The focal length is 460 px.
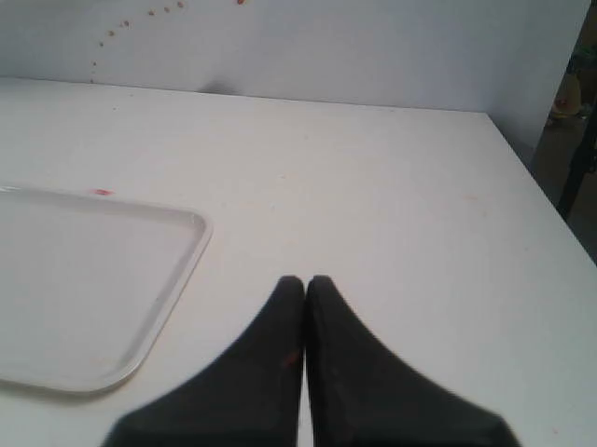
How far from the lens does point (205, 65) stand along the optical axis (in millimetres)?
689

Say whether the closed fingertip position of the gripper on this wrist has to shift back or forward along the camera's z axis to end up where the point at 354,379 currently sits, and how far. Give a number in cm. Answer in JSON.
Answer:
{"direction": "back", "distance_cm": 5.1}

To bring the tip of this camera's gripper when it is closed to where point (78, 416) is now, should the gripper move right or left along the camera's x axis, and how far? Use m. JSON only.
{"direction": "left", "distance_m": 0.130}

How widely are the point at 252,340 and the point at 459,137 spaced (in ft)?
2.007

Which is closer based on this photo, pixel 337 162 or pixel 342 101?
pixel 337 162

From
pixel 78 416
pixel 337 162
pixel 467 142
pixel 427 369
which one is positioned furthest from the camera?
pixel 467 142

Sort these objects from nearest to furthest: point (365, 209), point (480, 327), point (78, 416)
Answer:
point (78, 416) → point (480, 327) → point (365, 209)

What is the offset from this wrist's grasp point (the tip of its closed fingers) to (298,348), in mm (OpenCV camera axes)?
(-1, -6, -33)

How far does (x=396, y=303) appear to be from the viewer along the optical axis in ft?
1.200

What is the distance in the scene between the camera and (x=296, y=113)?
0.675 meters

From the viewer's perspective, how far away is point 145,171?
0.508 metres

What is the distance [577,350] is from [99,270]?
370mm

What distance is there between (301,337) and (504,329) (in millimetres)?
305

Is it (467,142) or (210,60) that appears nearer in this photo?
(467,142)

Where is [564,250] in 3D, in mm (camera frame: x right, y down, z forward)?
(251, 43, 437)

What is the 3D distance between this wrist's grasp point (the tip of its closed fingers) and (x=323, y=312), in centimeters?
2.8

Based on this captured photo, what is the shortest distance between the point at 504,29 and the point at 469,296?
436 millimetres

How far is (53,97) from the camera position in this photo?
661 millimetres

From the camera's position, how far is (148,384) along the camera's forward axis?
0.958ft

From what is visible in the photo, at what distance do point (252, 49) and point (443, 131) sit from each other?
0.982ft

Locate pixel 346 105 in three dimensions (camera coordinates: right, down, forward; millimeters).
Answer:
(75, -154, 712)

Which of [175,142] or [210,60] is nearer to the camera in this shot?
[175,142]

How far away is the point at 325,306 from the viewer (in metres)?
0.098

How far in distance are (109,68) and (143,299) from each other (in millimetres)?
470

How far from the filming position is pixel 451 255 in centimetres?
42.1

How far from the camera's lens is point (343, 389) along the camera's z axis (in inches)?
2.58

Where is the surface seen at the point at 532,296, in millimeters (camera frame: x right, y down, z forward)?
(193, 76, 383)
